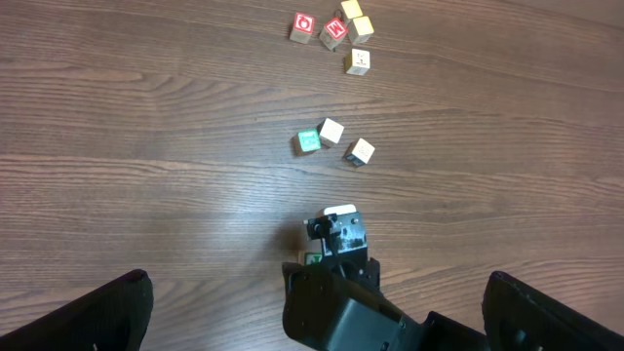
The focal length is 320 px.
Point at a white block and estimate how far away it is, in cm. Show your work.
Pixel: (358, 58)
Endpoints: (345, 61), (370, 61)
Size in pixels = 370 − 345 = 25 px
True size ≈ 3.9 cm
Depth = focal length × true size / size in pixels = 320 × 3.9 / 25 = 49.9 cm
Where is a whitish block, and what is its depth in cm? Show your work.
Pixel: (361, 150)
Endpoints: (353, 162), (367, 142)
Size in pixels = √((367 − 353)² + (162 − 142)²) = 24 px
True size ≈ 3.7 cm
Depth = focal length × true size / size in pixels = 320 × 3.7 / 24 = 49.3 cm
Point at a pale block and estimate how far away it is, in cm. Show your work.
Pixel: (361, 25)
Endpoints: (348, 34), (372, 26)
Size in pixels = √((372 − 348)² + (34 − 26)²) = 25 px
True size ≈ 4.1 cm
Depth = focal length × true size / size in pixels = 320 × 4.1 / 25 = 52.5 cm
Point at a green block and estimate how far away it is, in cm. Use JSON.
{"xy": [308, 137], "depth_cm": 46.2}
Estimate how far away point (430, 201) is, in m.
0.545
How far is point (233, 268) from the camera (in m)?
0.436
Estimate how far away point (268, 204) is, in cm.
46.3
